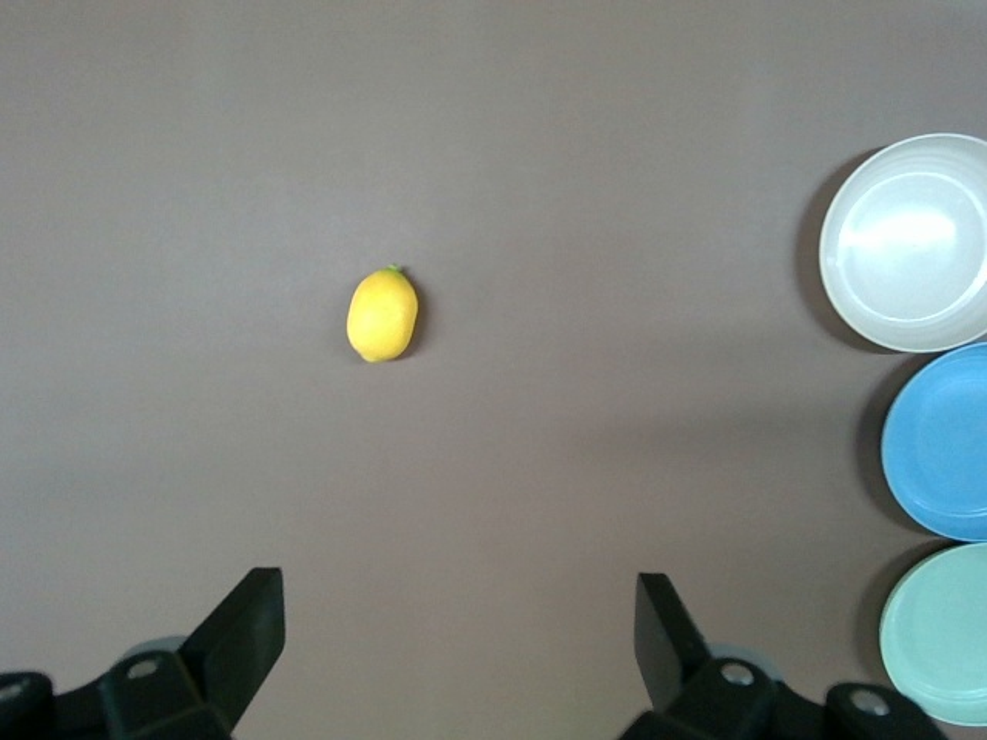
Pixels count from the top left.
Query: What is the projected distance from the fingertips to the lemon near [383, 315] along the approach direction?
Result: 38.9 centimeters in the pointing direction.
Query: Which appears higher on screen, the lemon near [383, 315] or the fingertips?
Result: In the photo, the lemon near [383, 315] appears higher than the fingertips.
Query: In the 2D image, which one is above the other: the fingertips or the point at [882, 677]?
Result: The fingertips appear above the point at [882, 677] in the 2D image.
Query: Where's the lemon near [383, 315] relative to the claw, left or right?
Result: Confirmed: left.
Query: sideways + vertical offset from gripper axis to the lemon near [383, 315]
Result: The gripper should go 9.5 centimeters to the left and 8.4 centimeters up.
